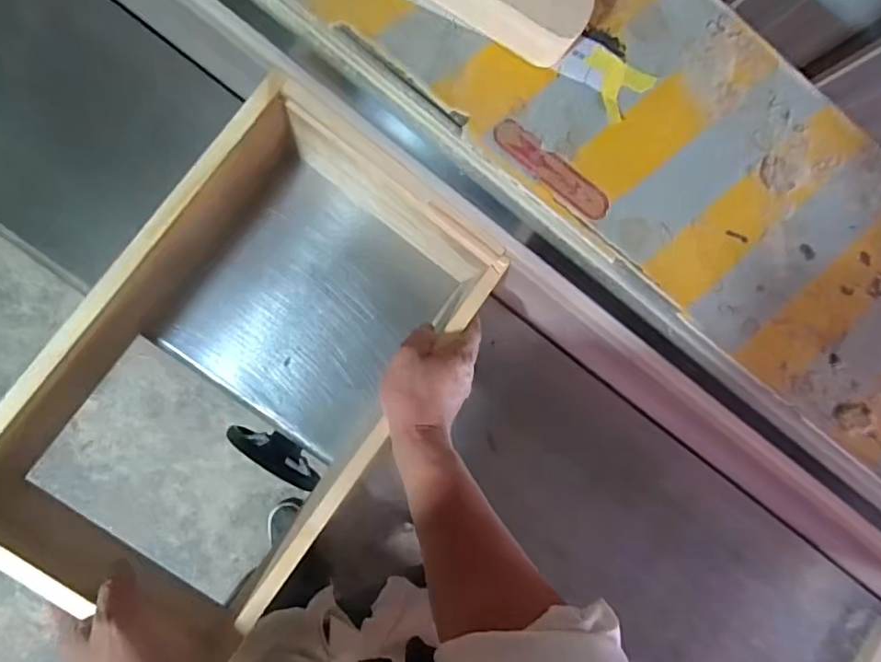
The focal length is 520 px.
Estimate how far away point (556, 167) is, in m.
0.368
